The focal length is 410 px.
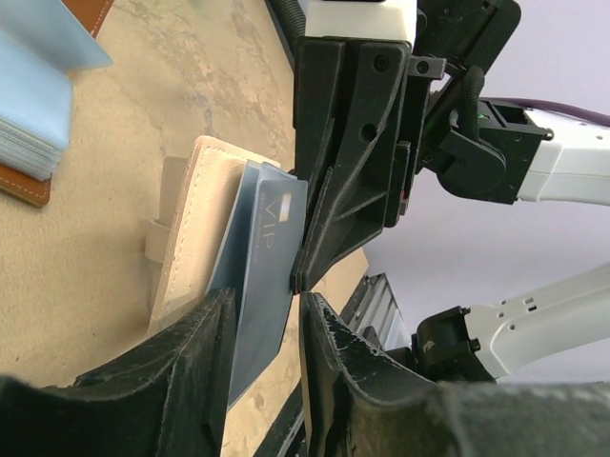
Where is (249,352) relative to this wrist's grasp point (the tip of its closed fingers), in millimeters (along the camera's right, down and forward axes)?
(-8, 24, 13)

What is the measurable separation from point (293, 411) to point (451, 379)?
18.0 centimetres

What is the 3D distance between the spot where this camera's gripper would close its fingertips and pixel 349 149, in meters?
0.086

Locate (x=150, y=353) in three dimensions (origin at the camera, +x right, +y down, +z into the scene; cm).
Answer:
(-3.2, 2.6, 8.4)

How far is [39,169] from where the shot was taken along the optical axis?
199 millimetres

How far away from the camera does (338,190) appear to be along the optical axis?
0.625 ft

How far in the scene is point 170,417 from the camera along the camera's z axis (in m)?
0.078

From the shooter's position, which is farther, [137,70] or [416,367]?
[416,367]

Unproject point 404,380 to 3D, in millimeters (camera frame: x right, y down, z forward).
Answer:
(17, 26, 71)

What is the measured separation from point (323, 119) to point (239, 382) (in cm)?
12.5

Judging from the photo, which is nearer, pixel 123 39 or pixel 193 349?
pixel 193 349

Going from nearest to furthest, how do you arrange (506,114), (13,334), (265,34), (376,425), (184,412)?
(376,425)
(184,412)
(13,334)
(506,114)
(265,34)

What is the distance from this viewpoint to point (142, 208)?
27.6cm

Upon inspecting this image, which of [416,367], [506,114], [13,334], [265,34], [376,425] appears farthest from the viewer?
[265,34]

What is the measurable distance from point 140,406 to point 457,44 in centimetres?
27.9

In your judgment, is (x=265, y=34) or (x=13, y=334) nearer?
(x=13, y=334)

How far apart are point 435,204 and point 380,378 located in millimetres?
697

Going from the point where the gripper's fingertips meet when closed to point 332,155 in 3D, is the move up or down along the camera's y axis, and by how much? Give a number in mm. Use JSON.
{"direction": "up", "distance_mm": 62}

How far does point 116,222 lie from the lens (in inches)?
9.87

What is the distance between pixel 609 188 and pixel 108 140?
35.7 centimetres

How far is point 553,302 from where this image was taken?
40.4 cm

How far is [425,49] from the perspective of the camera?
26.4cm

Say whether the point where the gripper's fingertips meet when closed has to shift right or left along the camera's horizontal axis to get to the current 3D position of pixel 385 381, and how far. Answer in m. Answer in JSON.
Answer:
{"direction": "right", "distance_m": 0.027}

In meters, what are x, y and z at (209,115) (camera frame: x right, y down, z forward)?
(-0.094, -0.110, 0.399)

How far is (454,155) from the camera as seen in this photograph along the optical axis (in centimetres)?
28.8

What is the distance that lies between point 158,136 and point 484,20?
0.240m

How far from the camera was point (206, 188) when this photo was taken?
13.2 centimetres
